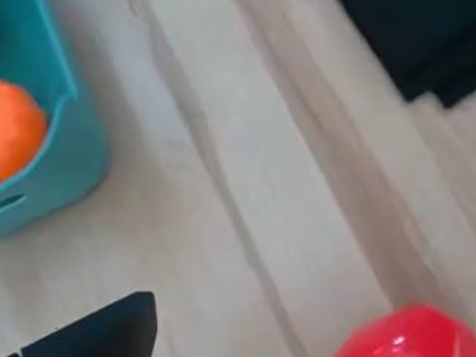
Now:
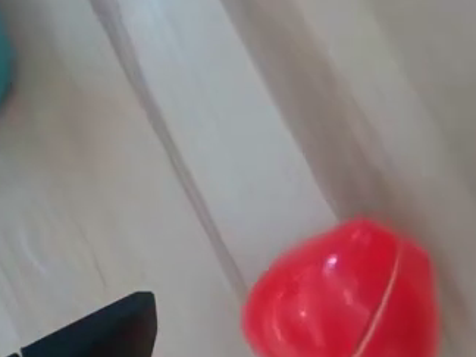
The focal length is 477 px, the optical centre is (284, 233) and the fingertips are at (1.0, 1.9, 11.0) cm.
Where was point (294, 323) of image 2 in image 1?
out of view
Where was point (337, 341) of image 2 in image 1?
out of view
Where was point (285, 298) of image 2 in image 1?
out of view
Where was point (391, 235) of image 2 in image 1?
[449, 322]
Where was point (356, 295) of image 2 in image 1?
out of view
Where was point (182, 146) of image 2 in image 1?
[254, 235]
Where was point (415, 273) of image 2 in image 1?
[471, 356]
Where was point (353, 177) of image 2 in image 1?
[404, 268]
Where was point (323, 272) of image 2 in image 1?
[394, 351]
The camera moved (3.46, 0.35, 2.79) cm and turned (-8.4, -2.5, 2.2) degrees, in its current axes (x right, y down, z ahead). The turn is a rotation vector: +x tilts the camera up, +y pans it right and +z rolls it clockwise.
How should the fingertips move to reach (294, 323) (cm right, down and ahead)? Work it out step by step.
Same point in image 1: out of view, so can't triangulate
Depth by eye ≈ 13.2 cm
Right of the camera = (x − centre x) × depth / focal length = (294 − 284) × 13.2 / 477 = 0.3 cm
Down from the camera = (y − centre y) × depth / focal length = (323 − 233) × 13.2 / 477 = 2.5 cm
From the fingertips = (right, down, depth) − fingertips = (0.3, 2.5, 13.2) − (1.0, 1.9, 11.0) = (-0.7, 0.6, 2.2) cm
Would the fingertips close on that exact spot? no
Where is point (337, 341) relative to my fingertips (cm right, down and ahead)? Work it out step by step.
Same point in image 1: out of view, so can't triangulate
Depth by eye ≈ 12.7 cm
Right of the camera = (x − centre x) × depth / focal length = (337 − 284) × 12.7 / 477 = 1.4 cm
Down from the camera = (y − centre y) × depth / focal length = (341 − 233) × 12.7 / 477 = 2.9 cm
From the fingertips = (right, down, depth) − fingertips = (1.4, 2.9, 12.7) − (1.0, 1.9, 11.0) = (0.4, 1.0, 1.7) cm
Would the fingertips close on that exact spot? maybe
